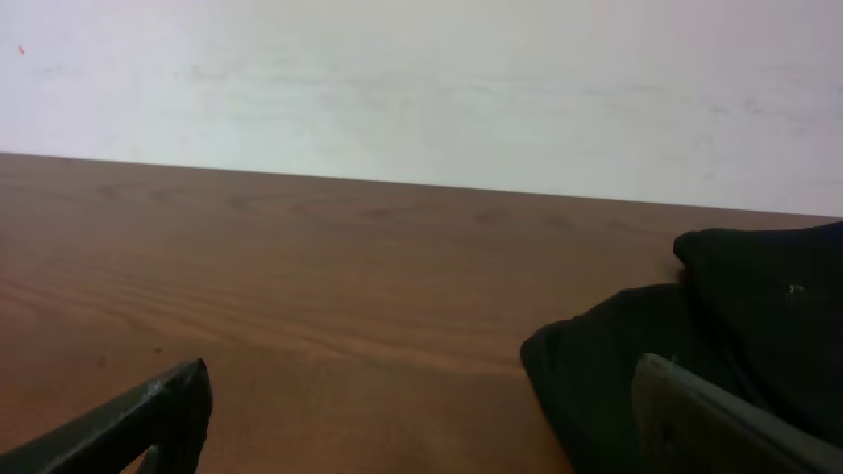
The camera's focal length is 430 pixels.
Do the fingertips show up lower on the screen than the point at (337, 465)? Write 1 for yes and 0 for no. 0
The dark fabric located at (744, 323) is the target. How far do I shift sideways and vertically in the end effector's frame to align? right: 0.252 meters / down: 0.127 meters
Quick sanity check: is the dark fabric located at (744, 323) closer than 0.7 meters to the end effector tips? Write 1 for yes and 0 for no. 1
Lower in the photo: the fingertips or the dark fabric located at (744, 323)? the fingertips
